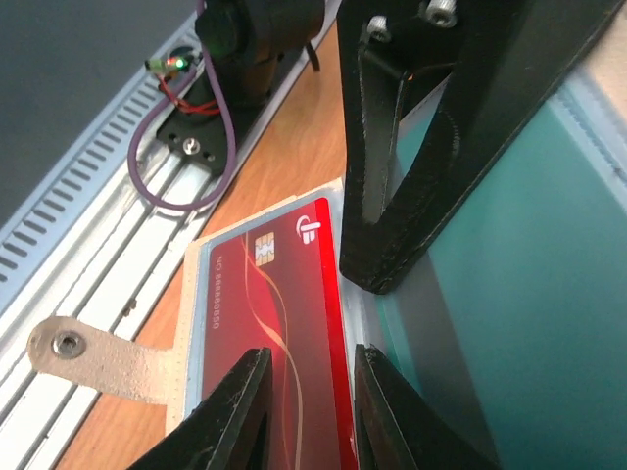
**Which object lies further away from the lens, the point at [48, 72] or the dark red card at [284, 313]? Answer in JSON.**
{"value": "point at [48, 72]"}

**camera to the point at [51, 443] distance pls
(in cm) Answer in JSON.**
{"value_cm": 26.5}

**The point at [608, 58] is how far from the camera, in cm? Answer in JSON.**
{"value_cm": 6.7}

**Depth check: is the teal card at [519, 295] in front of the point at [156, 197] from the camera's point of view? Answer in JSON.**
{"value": true}

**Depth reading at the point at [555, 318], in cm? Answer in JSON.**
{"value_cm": 6.2}

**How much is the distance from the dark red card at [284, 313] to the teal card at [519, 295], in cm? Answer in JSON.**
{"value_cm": 6.4}

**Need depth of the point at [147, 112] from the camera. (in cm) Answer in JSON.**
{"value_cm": 36.4}

